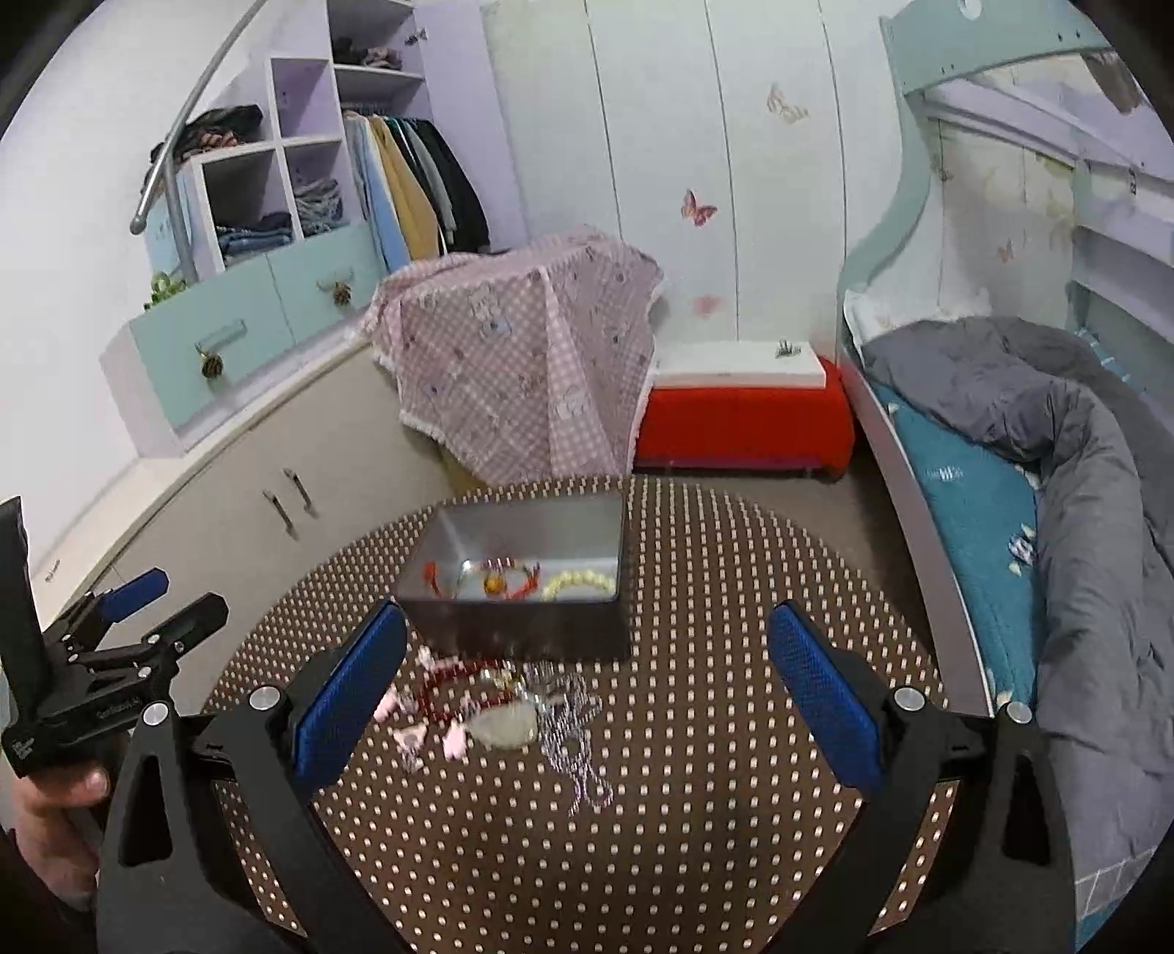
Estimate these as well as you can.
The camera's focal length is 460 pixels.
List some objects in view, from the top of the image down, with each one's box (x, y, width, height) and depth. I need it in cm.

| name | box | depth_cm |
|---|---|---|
| yellow hanging garment | [368, 117, 72, 144] | 108.7 |
| folded jeans | [218, 232, 74, 23] | 63.8 |
| pink checkered cloth | [363, 233, 300, 251] | 96.9 |
| white box | [654, 341, 172, 48] | 138.9 |
| red storage bench | [635, 357, 220, 121] | 132.6 |
| gray metal box | [393, 492, 238, 170] | 33.7 |
| red bracelet | [423, 558, 118, 42] | 34.1 |
| red bracelet | [414, 660, 103, 65] | 27.7 |
| silver chain necklace | [523, 662, 91, 153] | 25.4 |
| pale green pendant | [464, 700, 74, 49] | 24.1 |

